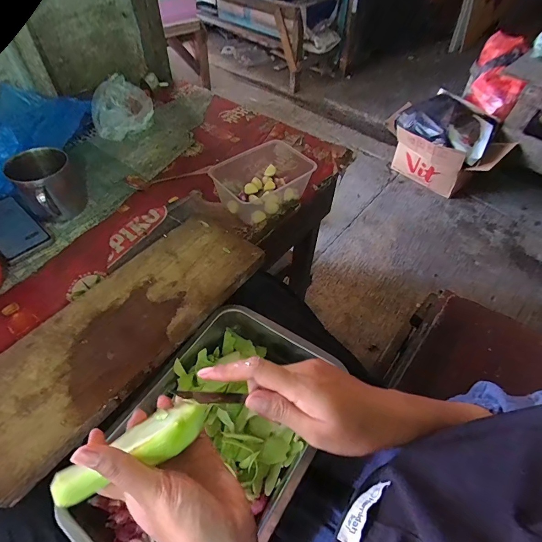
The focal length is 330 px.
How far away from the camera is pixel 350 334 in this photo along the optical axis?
119.2 cm

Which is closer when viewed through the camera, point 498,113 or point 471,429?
point 471,429

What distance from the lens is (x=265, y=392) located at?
0.26 metres

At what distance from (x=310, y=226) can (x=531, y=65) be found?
1318mm

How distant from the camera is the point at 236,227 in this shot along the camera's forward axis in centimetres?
59.8

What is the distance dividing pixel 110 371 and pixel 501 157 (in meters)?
1.69

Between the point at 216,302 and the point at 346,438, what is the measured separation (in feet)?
0.89

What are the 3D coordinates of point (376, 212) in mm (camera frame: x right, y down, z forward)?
(502, -276, 1596)

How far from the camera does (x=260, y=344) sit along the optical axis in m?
0.48

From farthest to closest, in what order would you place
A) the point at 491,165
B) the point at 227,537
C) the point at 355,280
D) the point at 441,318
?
the point at 491,165, the point at 355,280, the point at 441,318, the point at 227,537

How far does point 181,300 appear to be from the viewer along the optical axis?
45.8 cm

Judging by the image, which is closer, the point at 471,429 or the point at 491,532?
the point at 491,532

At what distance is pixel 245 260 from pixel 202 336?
0.13 m

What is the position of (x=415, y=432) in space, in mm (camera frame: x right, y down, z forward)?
(116, 130, 265)

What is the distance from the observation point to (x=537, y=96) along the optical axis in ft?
4.26

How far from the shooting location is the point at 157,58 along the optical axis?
897mm

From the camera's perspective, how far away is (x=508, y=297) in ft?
4.39

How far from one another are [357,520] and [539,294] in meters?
1.49

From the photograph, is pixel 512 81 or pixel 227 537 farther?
pixel 512 81

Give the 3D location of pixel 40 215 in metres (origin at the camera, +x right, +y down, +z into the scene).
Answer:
(-0.399, -0.096, 0.567)

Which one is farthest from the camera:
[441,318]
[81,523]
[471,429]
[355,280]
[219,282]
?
[355,280]

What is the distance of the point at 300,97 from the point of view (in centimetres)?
240.2

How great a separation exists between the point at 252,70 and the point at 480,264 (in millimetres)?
2141
